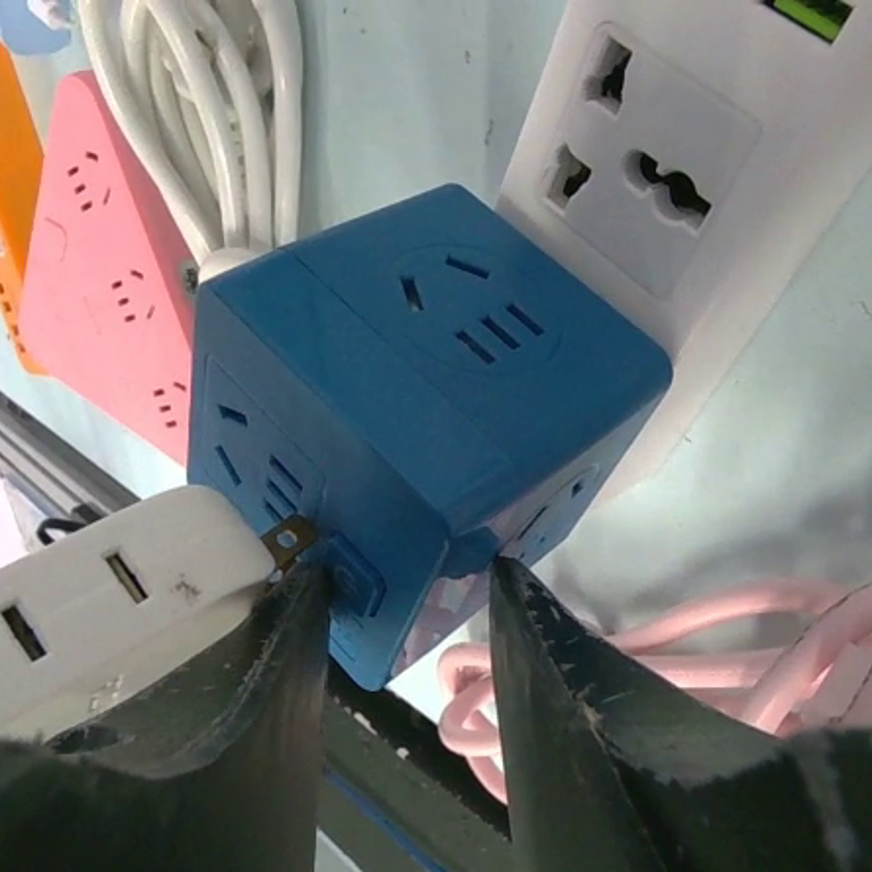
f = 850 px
**Am I, at my fingertips, closer than 19 cm to the white power strip at pixel (717,109)? Return a boolean.**
True

**what's the side-to-side gap from the fingers to the blue plastic cube socket at pixel (429,383)
Tell me briefly.**
Approximately 0.3 cm to the right.

**How far ahead, along the approach direction, is the blue plastic cube socket at pixel (429,383) from the gripper fingers? Tell me briefly.**
Looks like 1.2 cm.

